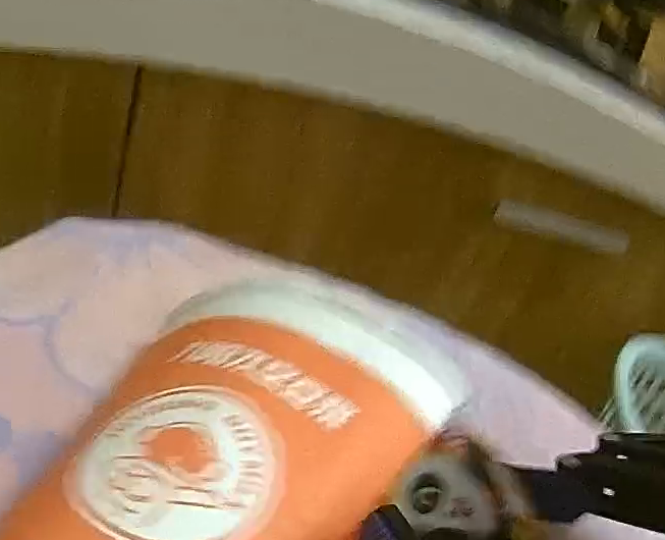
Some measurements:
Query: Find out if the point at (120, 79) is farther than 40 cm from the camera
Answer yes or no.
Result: no
